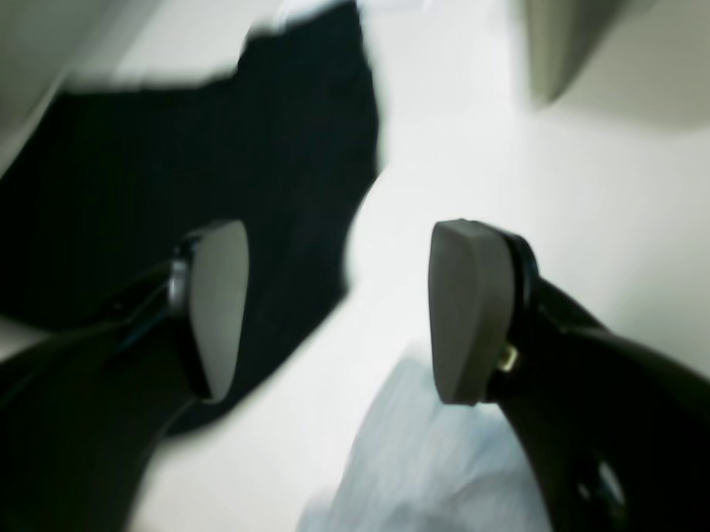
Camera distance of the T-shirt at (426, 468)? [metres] Around 0.265 m.
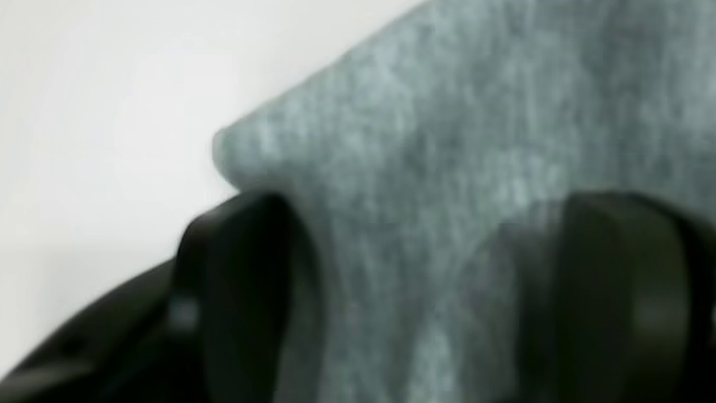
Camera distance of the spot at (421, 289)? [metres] Around 0.110 m.
